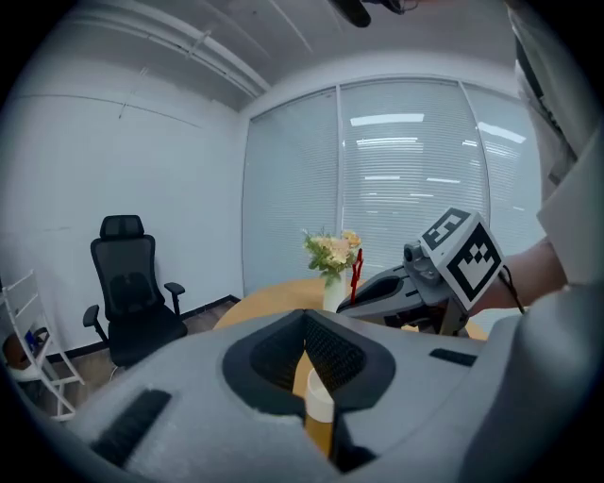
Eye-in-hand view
measured depth of the surface at x=316, y=263:
43 cm.
measured depth of the surface at x=261, y=119:
133 cm.
measured depth of the surface at x=411, y=150:
75 cm.
measured depth of the surface at x=343, y=213:
103 cm.
